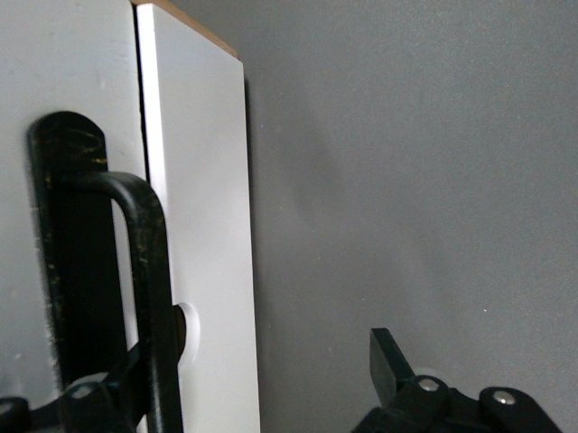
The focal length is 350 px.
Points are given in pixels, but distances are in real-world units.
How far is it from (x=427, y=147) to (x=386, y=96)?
4.5 cm

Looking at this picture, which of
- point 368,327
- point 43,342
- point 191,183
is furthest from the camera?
point 368,327

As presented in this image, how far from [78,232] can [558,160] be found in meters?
0.264

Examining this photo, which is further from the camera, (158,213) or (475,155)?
(475,155)

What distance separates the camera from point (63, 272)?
12.2cm

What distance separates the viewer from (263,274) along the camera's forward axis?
0.283 meters

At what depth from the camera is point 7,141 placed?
0.106 meters

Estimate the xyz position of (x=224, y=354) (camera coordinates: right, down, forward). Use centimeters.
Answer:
(-4.4, 8.8, 22.9)

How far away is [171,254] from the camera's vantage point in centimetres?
17.0

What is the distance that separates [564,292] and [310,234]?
17.3 centimetres

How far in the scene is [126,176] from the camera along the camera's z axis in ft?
0.409

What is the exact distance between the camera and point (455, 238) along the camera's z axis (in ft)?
0.789

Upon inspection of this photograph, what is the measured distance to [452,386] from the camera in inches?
10.11

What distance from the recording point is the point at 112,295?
0.467 feet

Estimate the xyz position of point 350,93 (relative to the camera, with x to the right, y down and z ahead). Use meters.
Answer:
(0.041, -0.089, 0.244)

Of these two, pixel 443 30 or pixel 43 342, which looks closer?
pixel 43 342

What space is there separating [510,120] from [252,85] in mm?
178
